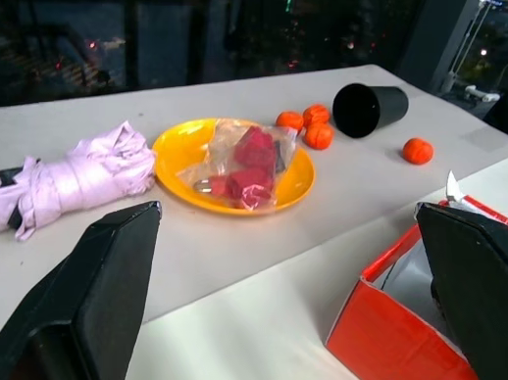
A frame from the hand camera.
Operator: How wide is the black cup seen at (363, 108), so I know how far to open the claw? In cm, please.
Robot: Approximately 6.8 centimeters.
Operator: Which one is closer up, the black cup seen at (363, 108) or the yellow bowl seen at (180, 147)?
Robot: The yellow bowl.
